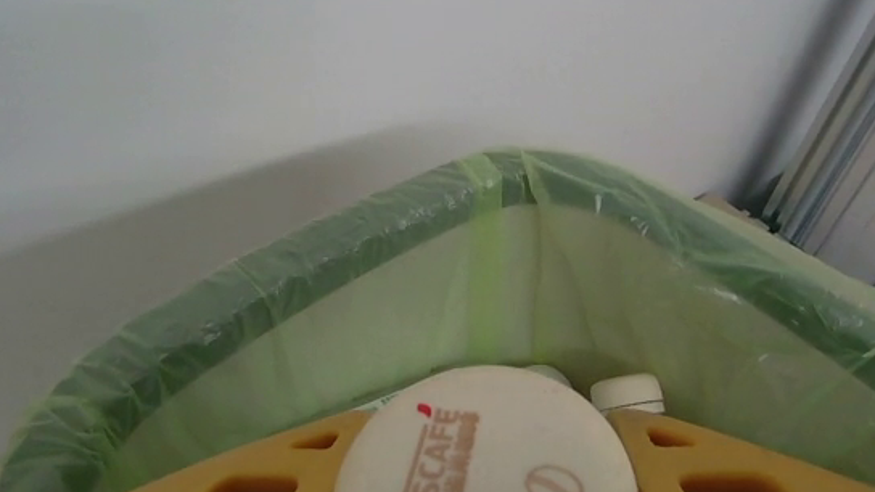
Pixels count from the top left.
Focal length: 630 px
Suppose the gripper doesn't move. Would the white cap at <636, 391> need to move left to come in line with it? yes
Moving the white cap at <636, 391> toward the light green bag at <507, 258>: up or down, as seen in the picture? up
